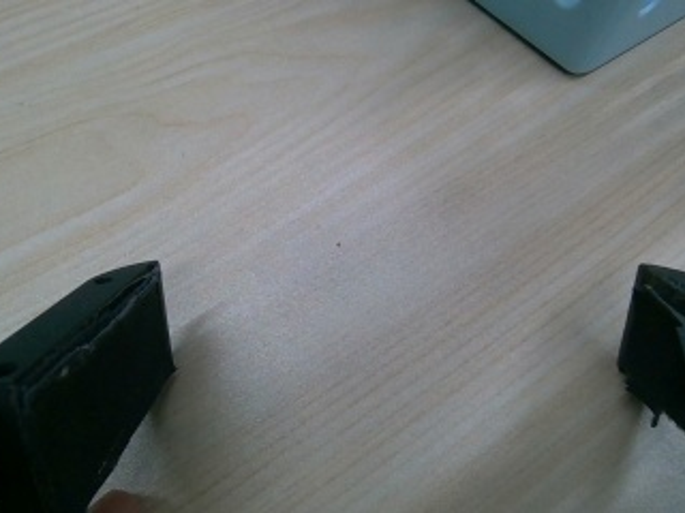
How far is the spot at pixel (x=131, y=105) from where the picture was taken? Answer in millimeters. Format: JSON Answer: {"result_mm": 173}
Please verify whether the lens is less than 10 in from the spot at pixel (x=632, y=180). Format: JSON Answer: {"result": true}
